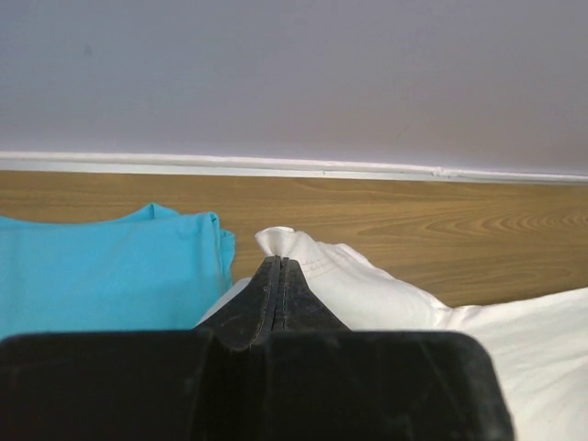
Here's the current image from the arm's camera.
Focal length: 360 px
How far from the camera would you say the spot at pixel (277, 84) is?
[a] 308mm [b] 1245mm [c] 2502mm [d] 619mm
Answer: [a] 308mm
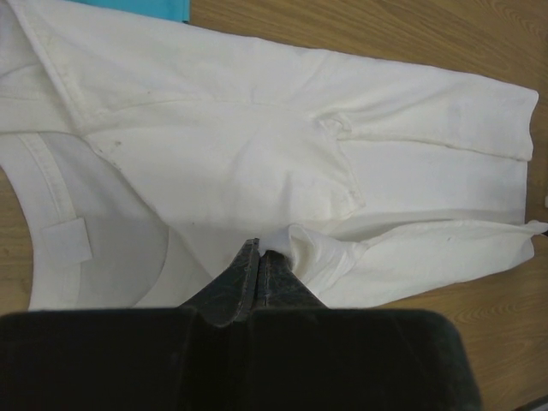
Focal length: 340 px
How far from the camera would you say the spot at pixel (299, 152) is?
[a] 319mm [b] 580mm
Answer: [a] 319mm
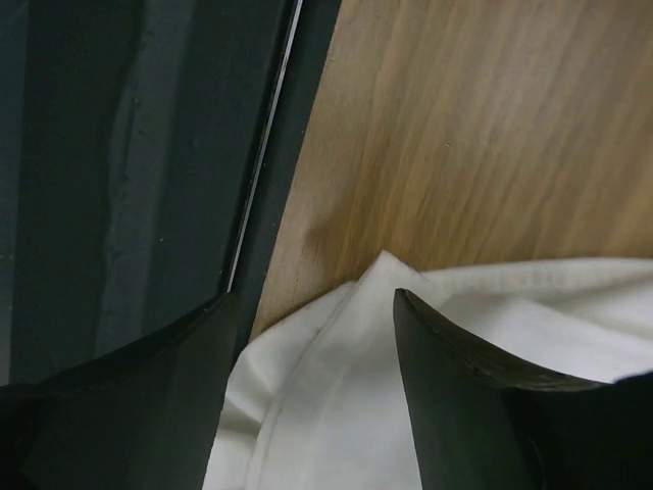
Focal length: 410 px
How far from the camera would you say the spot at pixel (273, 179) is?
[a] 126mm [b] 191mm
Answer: [b] 191mm
